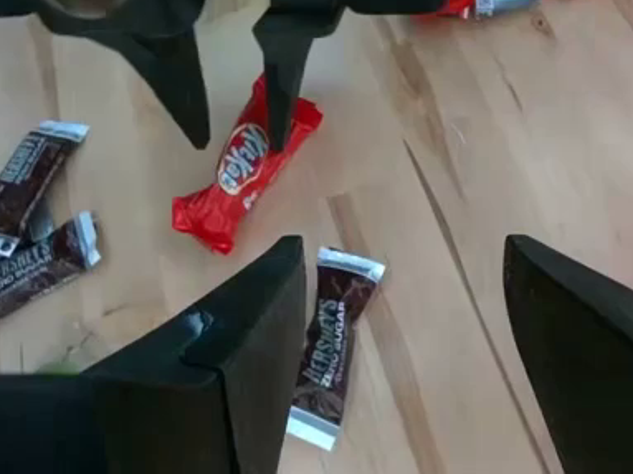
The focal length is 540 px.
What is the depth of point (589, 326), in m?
0.075
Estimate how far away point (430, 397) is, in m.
0.213
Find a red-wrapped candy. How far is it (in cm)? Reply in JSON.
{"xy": [210, 212], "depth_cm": 23.9}
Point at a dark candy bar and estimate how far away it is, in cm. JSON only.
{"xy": [23, 276], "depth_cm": 25.8}
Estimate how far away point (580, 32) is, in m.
0.255
